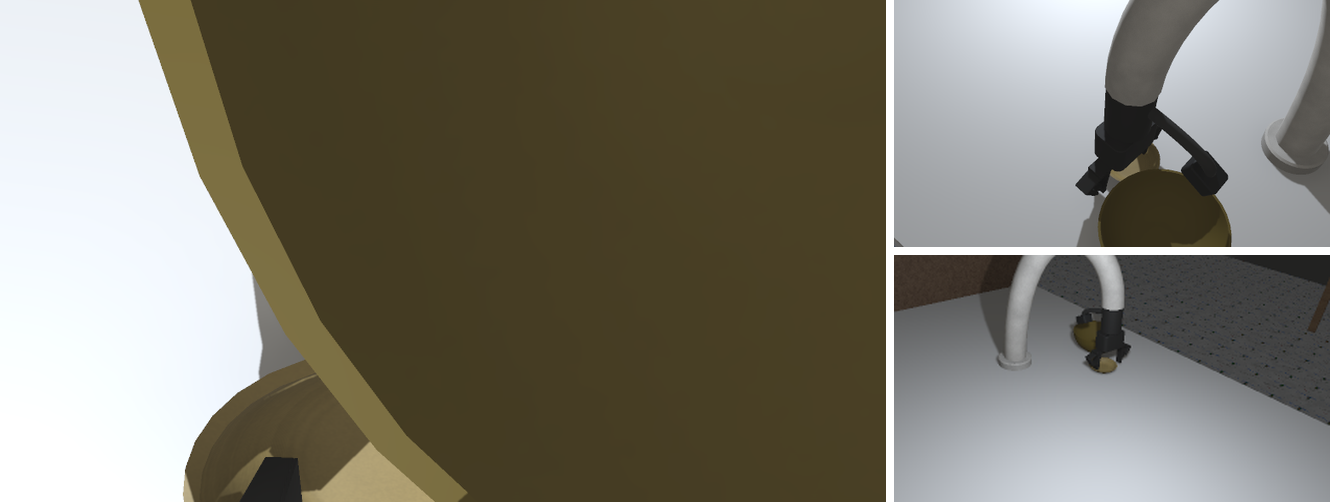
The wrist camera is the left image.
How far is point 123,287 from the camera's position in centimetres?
11.5

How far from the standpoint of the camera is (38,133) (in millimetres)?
101

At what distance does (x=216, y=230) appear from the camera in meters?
0.109

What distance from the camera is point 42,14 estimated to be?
3.65 inches

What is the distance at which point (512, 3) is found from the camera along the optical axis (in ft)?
0.254

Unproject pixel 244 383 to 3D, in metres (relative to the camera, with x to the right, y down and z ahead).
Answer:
(-0.039, 0.026, 0.125)

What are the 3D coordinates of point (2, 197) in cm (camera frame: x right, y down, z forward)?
(-7.5, -0.9, 10.7)

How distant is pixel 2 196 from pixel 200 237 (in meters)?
0.033

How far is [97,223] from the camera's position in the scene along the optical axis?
0.356 ft

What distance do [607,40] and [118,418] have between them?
11.8 cm

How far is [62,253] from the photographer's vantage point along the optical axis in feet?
0.366

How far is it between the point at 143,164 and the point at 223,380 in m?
0.046

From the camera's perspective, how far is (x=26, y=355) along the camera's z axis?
12.3 centimetres

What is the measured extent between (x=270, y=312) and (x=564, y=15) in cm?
7.2

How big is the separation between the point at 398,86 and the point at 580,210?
0.034 m

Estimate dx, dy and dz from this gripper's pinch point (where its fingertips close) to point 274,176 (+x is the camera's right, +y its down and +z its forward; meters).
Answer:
(-0.022, -0.054, -0.083)

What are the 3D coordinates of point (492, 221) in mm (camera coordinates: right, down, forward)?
(6, -4, 75)

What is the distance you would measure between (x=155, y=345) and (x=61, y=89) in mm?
49

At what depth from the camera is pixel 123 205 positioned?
107mm

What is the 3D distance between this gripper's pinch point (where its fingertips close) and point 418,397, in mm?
81
